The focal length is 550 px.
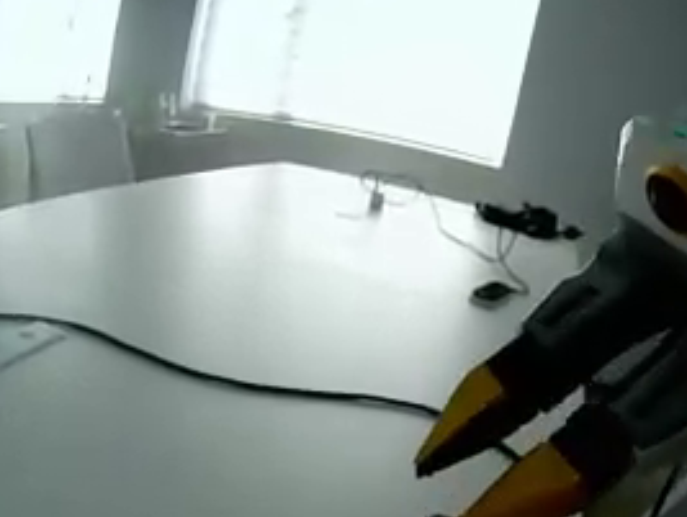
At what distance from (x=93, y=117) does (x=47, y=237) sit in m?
1.192

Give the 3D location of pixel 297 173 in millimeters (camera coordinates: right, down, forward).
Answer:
(-173, -319, 2008)

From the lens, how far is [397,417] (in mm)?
514

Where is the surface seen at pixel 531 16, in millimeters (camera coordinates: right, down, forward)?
(772, -1090, 2112)

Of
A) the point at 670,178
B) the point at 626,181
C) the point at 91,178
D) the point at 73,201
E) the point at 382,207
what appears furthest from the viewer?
the point at 91,178

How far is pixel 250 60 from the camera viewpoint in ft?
9.235

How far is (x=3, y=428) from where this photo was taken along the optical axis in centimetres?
39.5

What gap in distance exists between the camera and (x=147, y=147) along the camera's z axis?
8.415 ft

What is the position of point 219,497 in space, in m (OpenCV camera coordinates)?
(-0.096, 0.174, 0.370)

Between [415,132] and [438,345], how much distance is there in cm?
191.2

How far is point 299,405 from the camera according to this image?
1.685 feet

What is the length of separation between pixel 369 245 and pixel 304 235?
0.449 ft

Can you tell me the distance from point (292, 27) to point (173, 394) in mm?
2547

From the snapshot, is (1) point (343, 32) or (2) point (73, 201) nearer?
(2) point (73, 201)

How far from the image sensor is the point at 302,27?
2635 millimetres

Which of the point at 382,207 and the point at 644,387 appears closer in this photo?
the point at 644,387

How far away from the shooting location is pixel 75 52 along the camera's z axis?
11.317ft

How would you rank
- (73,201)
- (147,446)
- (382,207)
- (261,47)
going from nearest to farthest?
1. (147,446)
2. (73,201)
3. (382,207)
4. (261,47)

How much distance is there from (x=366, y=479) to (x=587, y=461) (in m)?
0.288

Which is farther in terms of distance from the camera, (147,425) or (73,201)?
(73,201)

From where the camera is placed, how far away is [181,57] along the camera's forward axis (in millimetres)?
2998

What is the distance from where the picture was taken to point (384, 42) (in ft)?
8.038

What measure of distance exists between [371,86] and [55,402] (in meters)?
2.325
